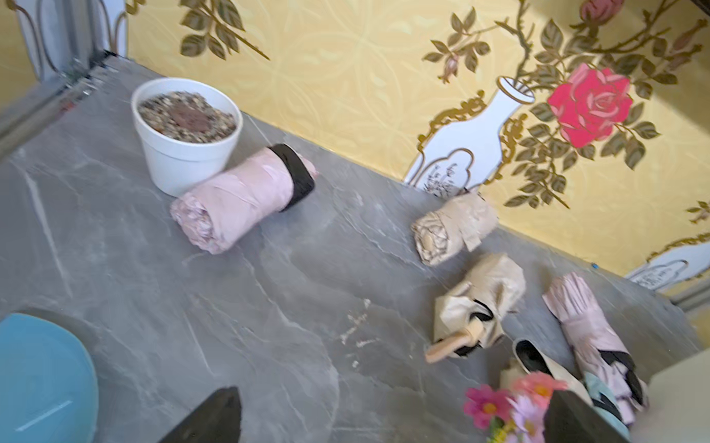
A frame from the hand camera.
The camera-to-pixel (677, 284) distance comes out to 710 mm.
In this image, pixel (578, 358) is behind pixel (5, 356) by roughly 209 mm.
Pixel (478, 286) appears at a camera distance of 422 mm.
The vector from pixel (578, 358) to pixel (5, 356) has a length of 611 mm.
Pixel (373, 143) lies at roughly 545 mm from the camera.
